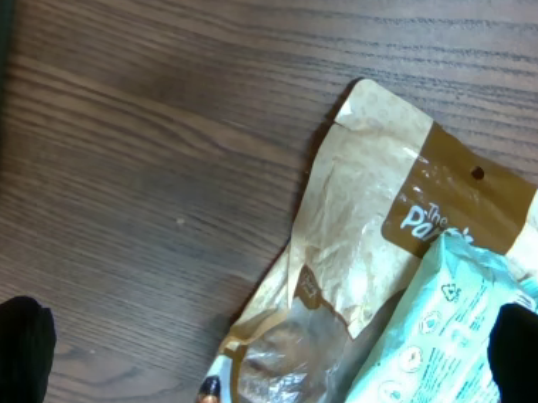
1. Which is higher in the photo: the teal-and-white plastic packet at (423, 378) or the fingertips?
the fingertips
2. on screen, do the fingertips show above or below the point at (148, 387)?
above
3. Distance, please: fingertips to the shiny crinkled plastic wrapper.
0.142 metres
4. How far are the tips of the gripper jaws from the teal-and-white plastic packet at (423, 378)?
0.155 metres
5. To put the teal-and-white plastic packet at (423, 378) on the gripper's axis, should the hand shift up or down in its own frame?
down
